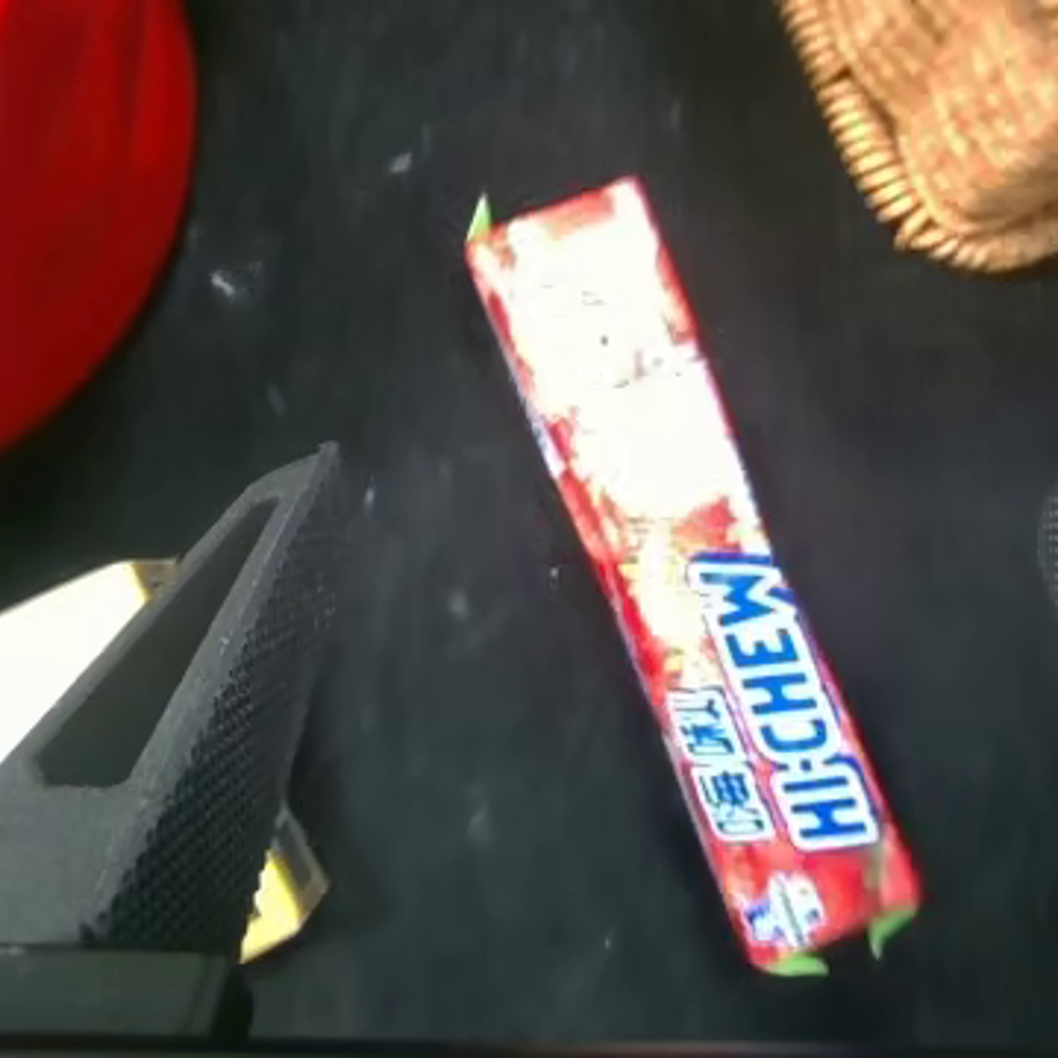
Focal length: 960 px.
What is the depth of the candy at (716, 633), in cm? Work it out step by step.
Real size ≈ 12.1 cm
Opposite edges: (547, 207), (839, 939)
Size in pixels = √((839 − 547)² + (939 − 207)²) = 788 px
Depth = focal length × real size ÷ size in pixels = 960 × 12.1 ÷ 788 = 14.7 cm
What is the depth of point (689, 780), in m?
0.147
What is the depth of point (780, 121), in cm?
16.7
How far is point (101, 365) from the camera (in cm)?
15.4
